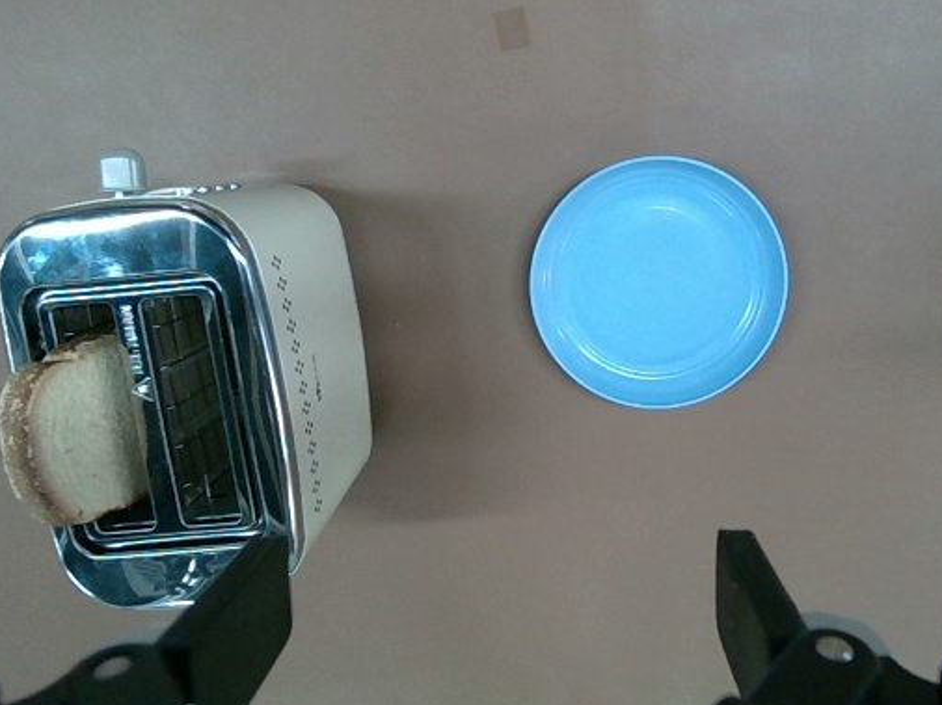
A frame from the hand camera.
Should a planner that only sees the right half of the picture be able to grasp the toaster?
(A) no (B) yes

A

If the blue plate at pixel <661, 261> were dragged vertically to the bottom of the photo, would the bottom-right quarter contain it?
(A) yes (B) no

A

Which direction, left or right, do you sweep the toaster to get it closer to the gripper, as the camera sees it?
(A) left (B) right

B

